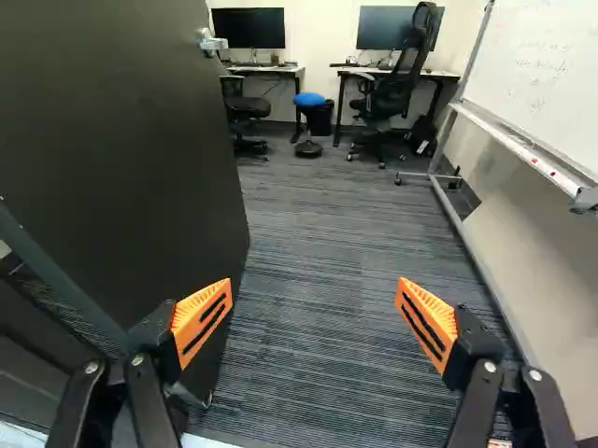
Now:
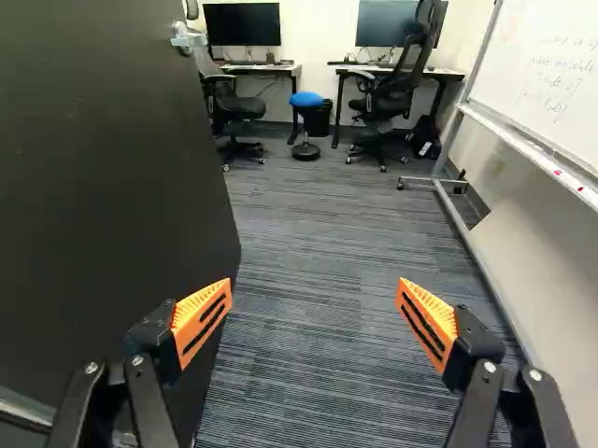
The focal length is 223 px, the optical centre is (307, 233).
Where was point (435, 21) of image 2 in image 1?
[432, 25]
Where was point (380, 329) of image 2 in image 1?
[379, 306]
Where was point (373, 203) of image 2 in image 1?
[372, 196]
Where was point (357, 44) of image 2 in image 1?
[358, 47]
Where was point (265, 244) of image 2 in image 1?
[272, 232]
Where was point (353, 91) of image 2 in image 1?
[354, 91]
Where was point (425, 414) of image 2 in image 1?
[419, 377]
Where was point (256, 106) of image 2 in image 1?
[262, 106]
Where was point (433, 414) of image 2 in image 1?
[425, 377]
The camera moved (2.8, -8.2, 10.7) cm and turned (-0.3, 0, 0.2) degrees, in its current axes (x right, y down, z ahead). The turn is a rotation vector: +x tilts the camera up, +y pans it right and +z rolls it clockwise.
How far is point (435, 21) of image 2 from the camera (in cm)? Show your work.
In image 1: (432, 25)
Lens distortion: too large to triangulate
Estimated depth ≈ 160.8 cm
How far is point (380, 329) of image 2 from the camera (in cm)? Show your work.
In image 1: (379, 306)
Lens distortion: small
With the camera's turn undone = (379, 306) rotated by (0.3, 0, -0.2) degrees = (379, 304)
Parallax in y = 304 - 329 = -25 px
Pixels from centre = 304 - 233 = 71 px
Depth = (focal length * move down - pixels from centre * move ahead) / parallax = (223 * (-8.2) - 71 * 10.7) / (-25) = (-1828.6 - 759.7) / (-25) = -2588.3 / (-25) = 103.5 cm
